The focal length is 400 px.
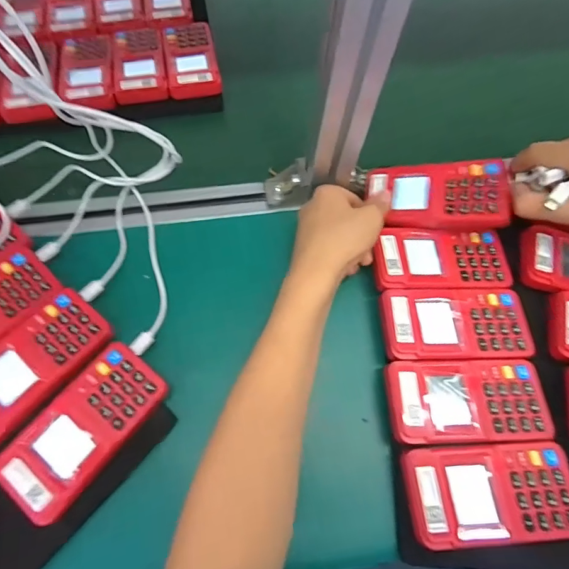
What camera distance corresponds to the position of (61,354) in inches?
12.58

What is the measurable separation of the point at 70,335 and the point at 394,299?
274 millimetres

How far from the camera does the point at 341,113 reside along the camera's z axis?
0.30 metres

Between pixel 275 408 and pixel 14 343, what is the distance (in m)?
0.22

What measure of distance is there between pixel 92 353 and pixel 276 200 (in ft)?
0.74

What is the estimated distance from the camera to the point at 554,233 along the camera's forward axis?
0.39 metres

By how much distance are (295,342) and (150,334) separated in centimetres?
13.3

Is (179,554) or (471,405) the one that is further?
(471,405)

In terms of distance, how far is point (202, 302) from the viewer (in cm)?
36.9

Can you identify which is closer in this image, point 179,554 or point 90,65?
point 179,554

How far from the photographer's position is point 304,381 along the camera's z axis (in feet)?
0.98

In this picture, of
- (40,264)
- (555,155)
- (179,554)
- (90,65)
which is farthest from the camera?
(90,65)

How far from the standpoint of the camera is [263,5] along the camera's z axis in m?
0.62

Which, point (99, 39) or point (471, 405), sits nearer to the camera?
point (471, 405)

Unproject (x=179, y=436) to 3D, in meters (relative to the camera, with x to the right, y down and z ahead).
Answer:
(-0.087, 0.123, 0.337)

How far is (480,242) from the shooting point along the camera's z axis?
38.8 cm

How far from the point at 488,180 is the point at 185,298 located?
0.29 m

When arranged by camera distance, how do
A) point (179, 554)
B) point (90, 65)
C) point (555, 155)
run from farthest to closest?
point (90, 65)
point (555, 155)
point (179, 554)

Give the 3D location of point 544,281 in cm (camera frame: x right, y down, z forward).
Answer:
(23.0, -0.5, 37.3)

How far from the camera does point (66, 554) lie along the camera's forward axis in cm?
30.3

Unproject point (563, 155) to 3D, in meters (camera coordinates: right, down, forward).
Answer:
(0.214, -0.100, 0.315)

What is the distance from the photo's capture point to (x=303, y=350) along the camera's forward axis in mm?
296

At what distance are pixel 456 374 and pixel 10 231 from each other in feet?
1.34
